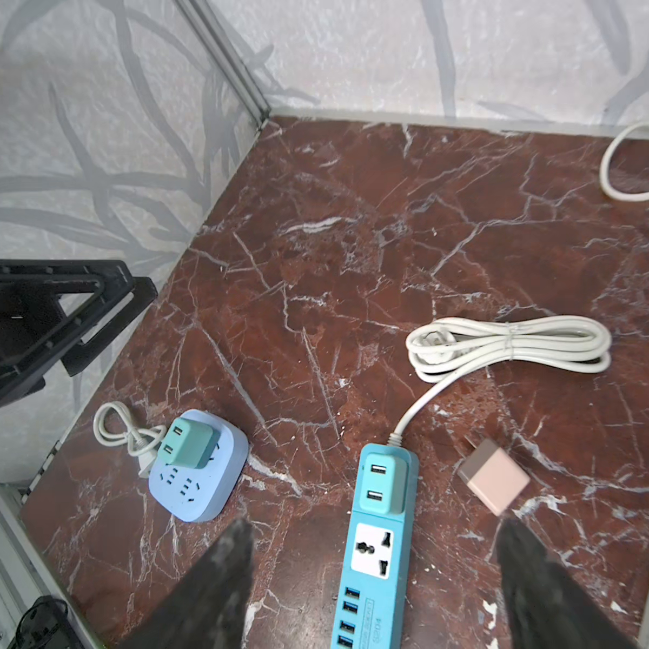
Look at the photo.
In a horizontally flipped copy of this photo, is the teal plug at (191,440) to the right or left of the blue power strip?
right
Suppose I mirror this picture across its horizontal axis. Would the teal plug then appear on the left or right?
left
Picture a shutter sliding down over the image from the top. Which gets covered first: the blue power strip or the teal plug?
the teal plug
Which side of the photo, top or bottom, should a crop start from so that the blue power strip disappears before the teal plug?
bottom
